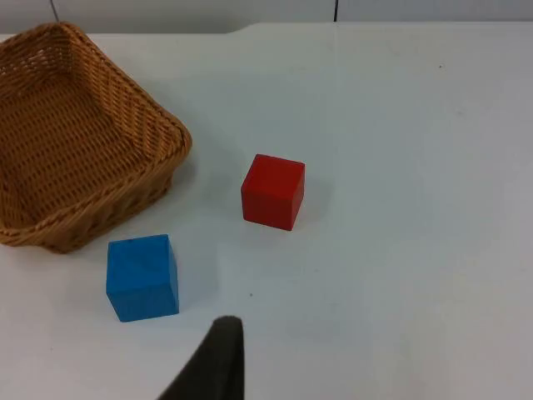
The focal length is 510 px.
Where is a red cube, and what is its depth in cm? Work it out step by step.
Pixel: (273, 191)
Endpoints: (264, 224), (280, 159)
Apparent span = sqrt((280 - 264)**2 + (224 - 159)**2) = 67 px
True span ~ 6.5 cm
Distance from the camera = focal length * true span / apparent span = 510 * 6.5 / 67 = 49.5 cm
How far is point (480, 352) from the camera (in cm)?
41.2
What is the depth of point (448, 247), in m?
0.479
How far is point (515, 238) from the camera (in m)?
0.484
